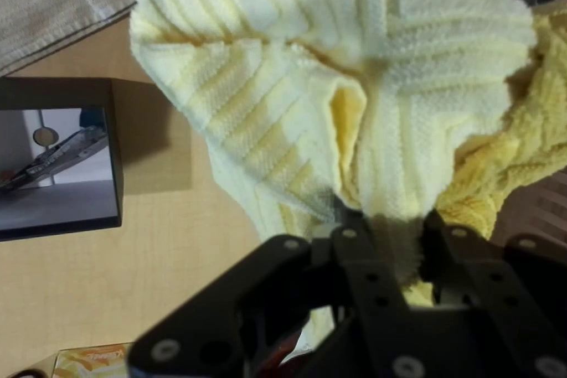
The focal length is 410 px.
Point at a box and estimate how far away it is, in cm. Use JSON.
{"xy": [38, 177], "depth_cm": 43.7}
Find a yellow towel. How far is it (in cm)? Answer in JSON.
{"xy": [345, 127], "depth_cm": 14.1}
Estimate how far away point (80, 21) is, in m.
0.399
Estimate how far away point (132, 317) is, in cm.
55.6
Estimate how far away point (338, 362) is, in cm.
8.1
